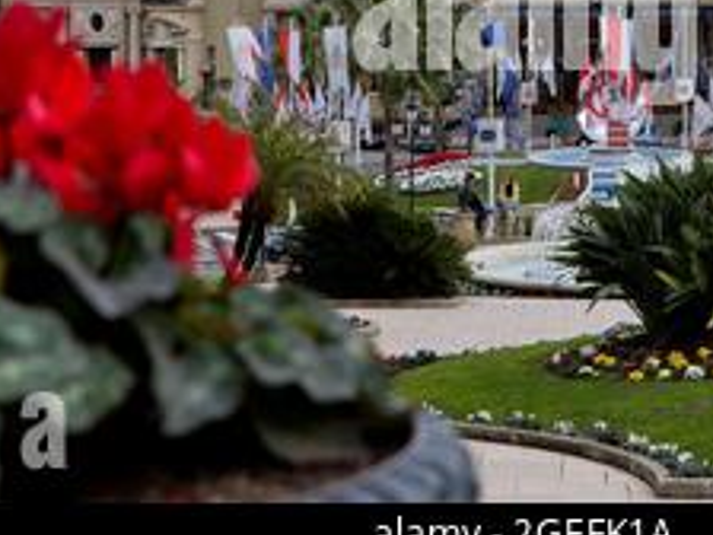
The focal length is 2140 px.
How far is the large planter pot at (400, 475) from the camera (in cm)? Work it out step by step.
Opposite edges: (299, 498), (480, 497)
True size ≈ 29.8 cm
Apparent size = √((480 − 299)² + (498 − 497)²) = 181 px
Depth = focal length × true size / apparent size = 2140 × 29.8 / 181 = 352.3 cm
